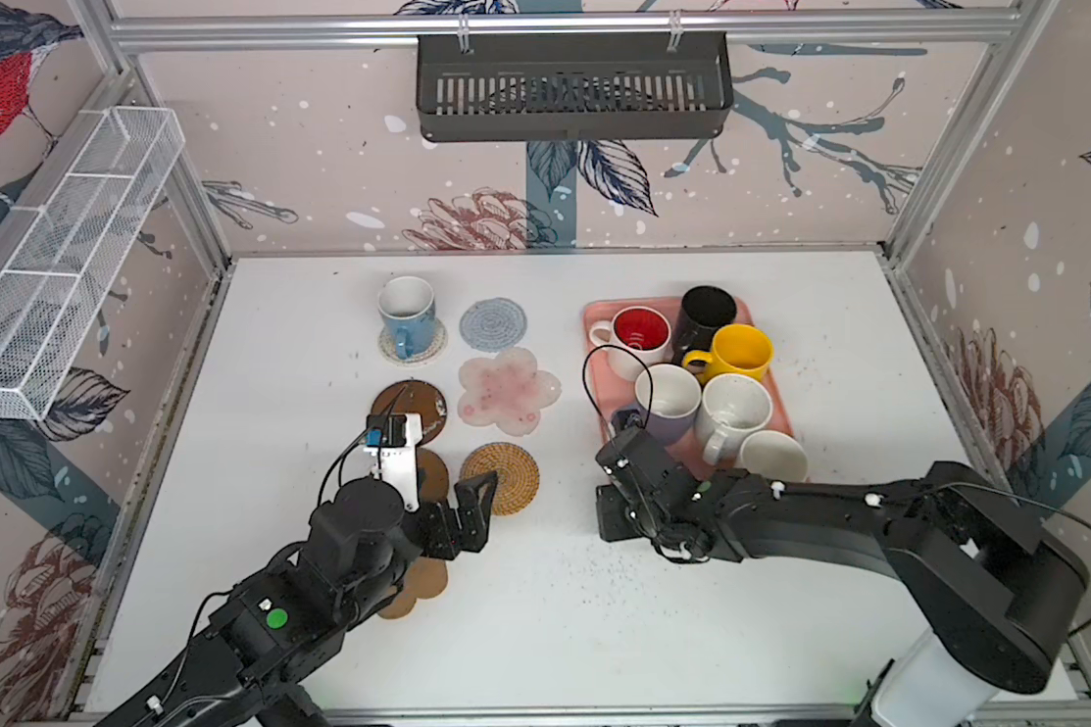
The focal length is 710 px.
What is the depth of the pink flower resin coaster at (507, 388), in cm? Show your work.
Real span ~ 14.8 cm
Edges: (459, 376), (555, 400)
Apparent span = sqrt((555 - 459)**2 + (400 - 376)**2) = 99 px
Distance = focal length * real span / apparent span = 710 * 14.8 / 99 = 106.1 cm
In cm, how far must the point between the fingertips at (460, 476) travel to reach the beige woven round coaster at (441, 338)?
38.0
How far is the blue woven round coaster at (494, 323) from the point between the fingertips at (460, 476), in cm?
39.2
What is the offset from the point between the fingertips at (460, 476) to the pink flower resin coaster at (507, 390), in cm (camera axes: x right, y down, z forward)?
4.5, -6.2, 28.3
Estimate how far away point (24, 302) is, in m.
0.75
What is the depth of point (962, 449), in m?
1.00
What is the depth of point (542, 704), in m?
0.80
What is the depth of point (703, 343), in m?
1.01
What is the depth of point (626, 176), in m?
1.18
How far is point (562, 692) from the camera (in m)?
0.79
